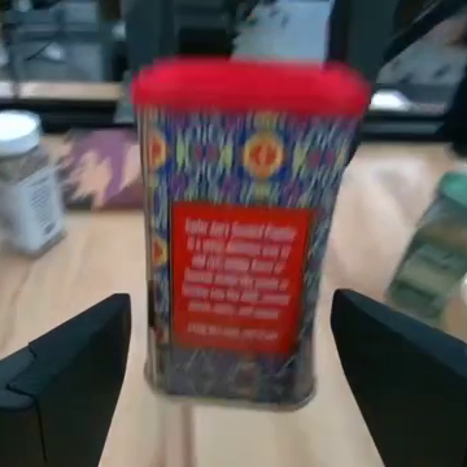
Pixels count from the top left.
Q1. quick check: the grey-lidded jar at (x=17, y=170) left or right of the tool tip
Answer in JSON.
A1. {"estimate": "left"}

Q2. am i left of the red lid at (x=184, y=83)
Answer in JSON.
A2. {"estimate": false}

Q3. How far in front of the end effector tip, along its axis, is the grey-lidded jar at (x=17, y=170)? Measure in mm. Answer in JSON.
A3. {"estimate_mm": 199}

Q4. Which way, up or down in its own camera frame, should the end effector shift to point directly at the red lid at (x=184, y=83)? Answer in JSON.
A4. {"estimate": "up"}

